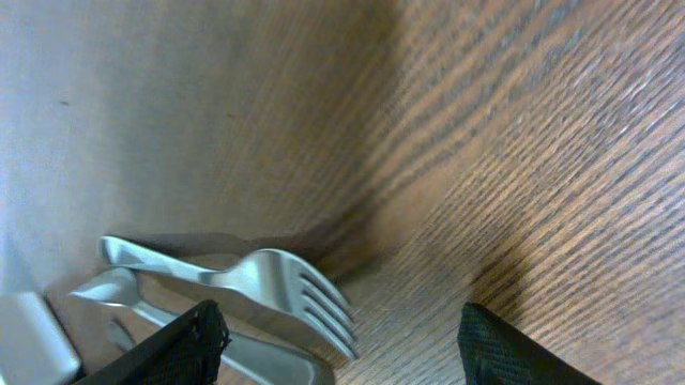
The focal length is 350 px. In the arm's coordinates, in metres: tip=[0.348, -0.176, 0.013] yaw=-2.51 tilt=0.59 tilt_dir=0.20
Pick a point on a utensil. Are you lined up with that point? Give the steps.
Utensil: pixel (274, 365)
Going straight down, the gripper lands at: (376, 285)
Offset right in the image ~ -0.042 m
Offset up in the image ~ -0.045 m
Image right, in the arm's axes = (cos(yaw), sin(yaw)) = (cos(-2.51), sin(-2.51)) = (-0.807, -0.590)
Image up, in the arm's axes = (-sin(yaw), cos(yaw)) = (0.590, -0.807)
Move = offset right * image right + offset up * image up = -0.042 * (-0.807, -0.590) + (-0.045) * (0.590, -0.807) = (0.007, 0.061) m
New position = tip + move = (0.348, -0.176) + (0.007, 0.061) = (0.355, -0.115) m
Distance to move = sqrt(0.007**2 + 0.061**2) = 0.061 m
Lined up (within 0.02 m)? 0.061 >= 0.02, so no
